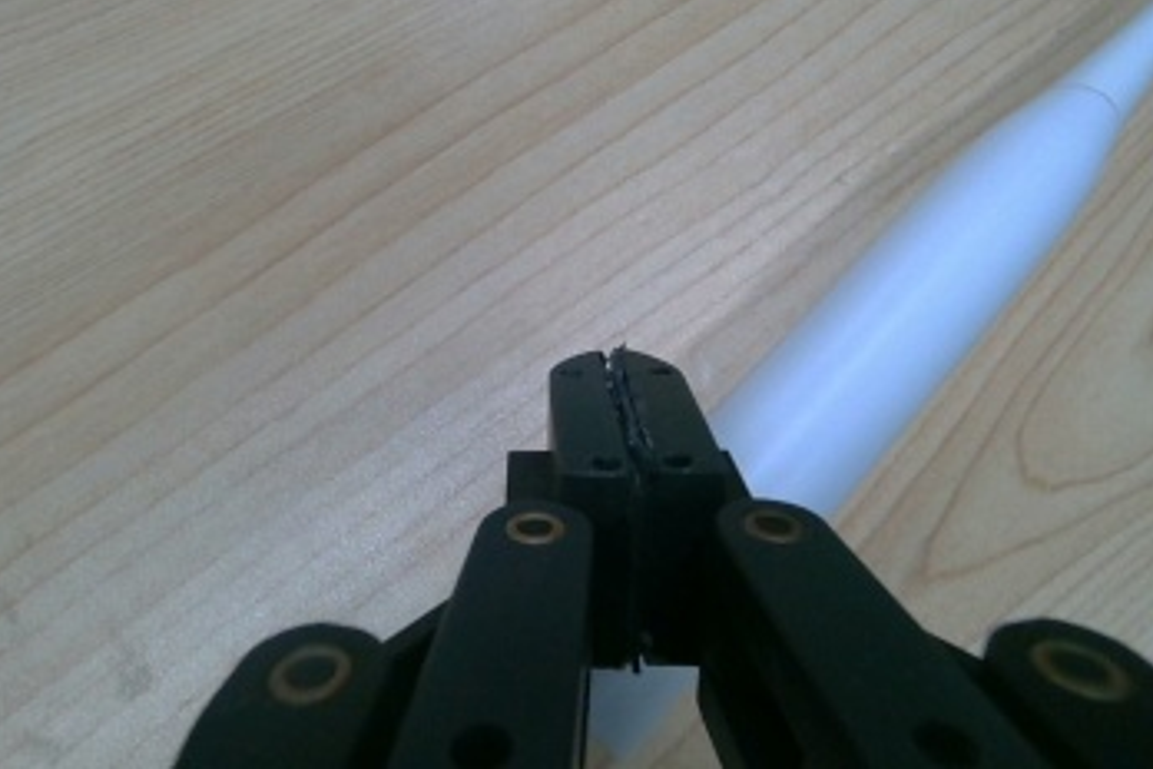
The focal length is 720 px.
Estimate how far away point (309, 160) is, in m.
0.149
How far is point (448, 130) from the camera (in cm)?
15.2
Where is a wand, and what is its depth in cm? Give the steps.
Position in the image: (959, 273)
Edges: (931, 183), (1028, 273)
Span in pixels = sqrt((1028 - 931)^2 + (273 - 183)^2) = 132 px
Actual span: about 2.6 cm
Depth = focal length * actual span / span in pixels = 720 * 2.6 / 132 = 14.2 cm
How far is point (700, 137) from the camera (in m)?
0.153
